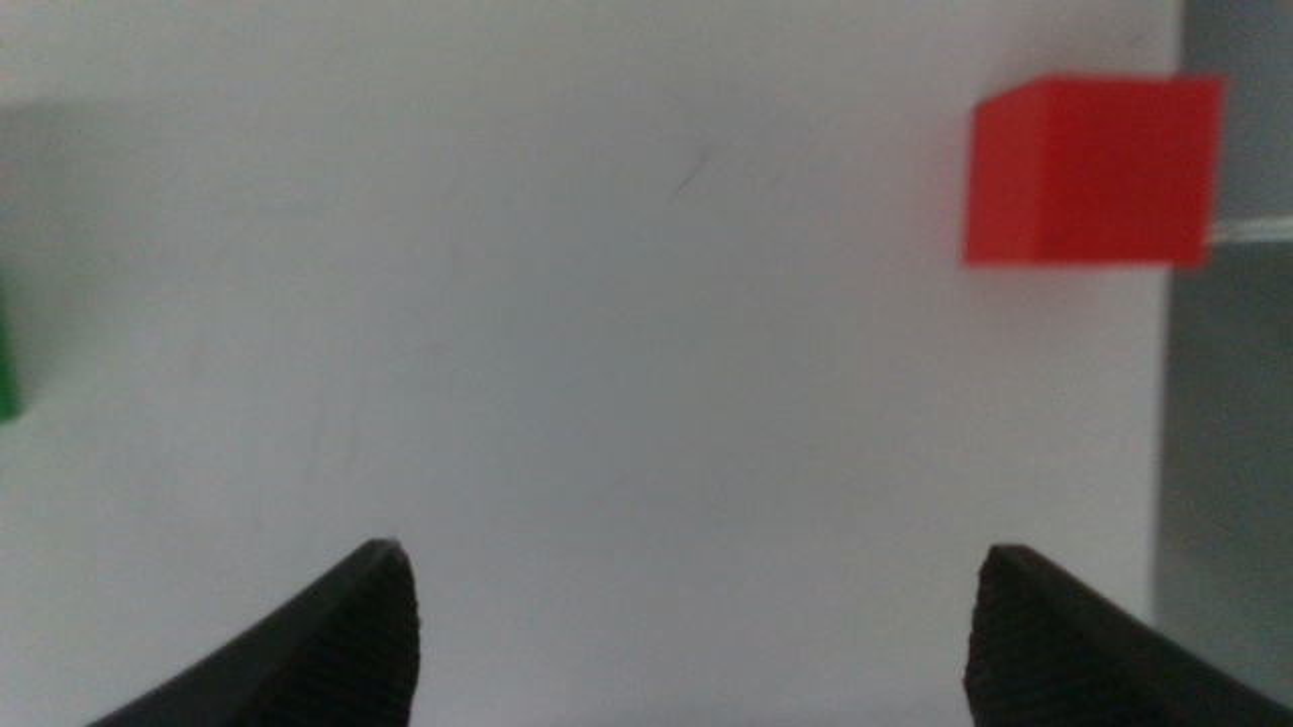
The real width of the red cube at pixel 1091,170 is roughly 7.2 centimetres.
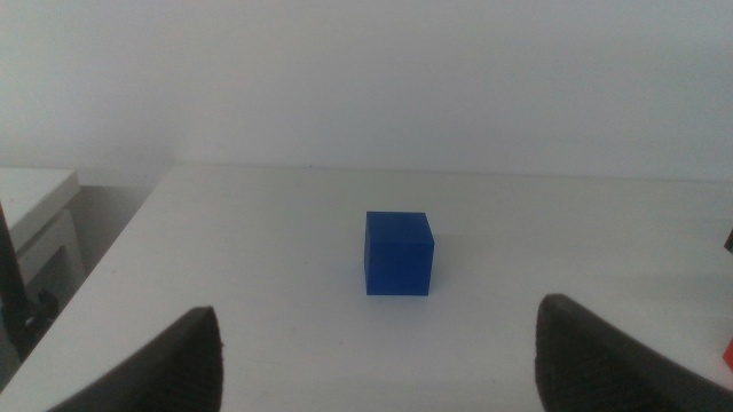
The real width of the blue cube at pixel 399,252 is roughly 5.2 centimetres.
